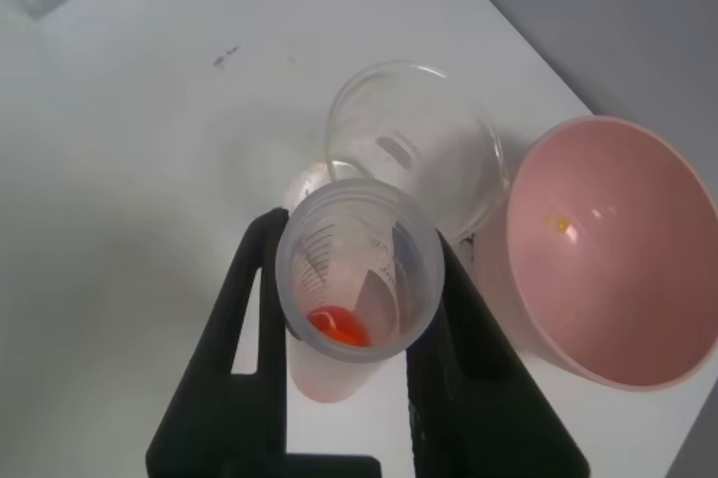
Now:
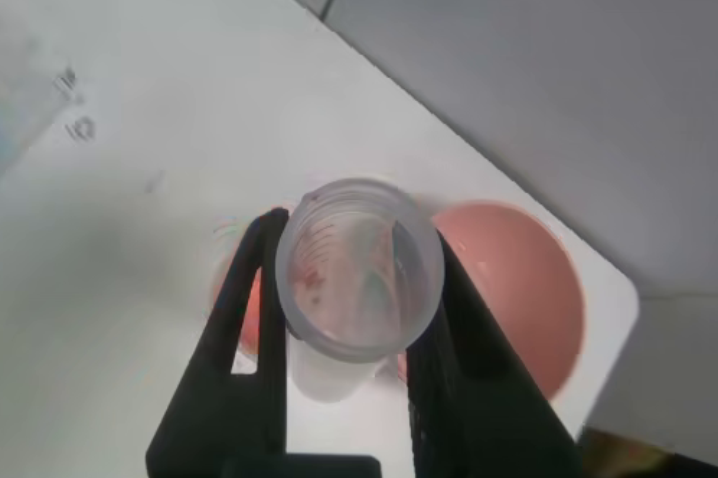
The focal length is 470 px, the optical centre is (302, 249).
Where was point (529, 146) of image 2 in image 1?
[653, 90]
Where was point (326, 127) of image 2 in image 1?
[421, 41]
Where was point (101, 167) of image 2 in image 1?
[165, 28]
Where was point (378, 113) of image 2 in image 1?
[478, 39]
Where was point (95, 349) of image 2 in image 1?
[123, 231]
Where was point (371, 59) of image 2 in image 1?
out of view
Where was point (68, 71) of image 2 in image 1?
out of view
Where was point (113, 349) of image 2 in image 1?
[145, 235]
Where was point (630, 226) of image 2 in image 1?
out of view
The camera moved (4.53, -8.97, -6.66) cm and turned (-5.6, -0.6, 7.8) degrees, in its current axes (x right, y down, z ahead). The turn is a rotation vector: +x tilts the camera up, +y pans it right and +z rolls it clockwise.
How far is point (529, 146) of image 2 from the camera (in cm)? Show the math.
Same point in image 1: (653, 90)
Lens distortion: small
Without the rotation = (653, 90) rotated by (5.6, 0.6, -7.8) degrees = (647, -14)
Shift in y = -14 − 146 = -160 px
Pixels from centre = -14 − 249 = -263 px
Depth = (focal length × move down − pixels from centre × move ahead) ÷ shift = (470 × (-8.97) − (-263) × (-6.66)) ÷ (-160) = (-4215.9 − 1751.58) ÷ (-160) = -5967.48 ÷ (-160) = 37.3 cm
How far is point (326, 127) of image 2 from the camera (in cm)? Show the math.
Same point in image 1: (421, 41)
Lens distortion: small
Without the rotation = (421, 41) rotated by (5.6, 0.6, -7.8) degrees = (398, -33)
Shift in y = -33 − 127 = -160 px
Pixels from centre = -33 − 249 = -282 px
Depth = (focal length × move down − pixels from centre × move ahead) ÷ shift = (470 × (-8.97) − (-282) × (-6.66)) ÷ (-160) = (-4215.9 − 1878.12) ÷ (-160) = -6094.02 ÷ (-160) = 38.1 cm
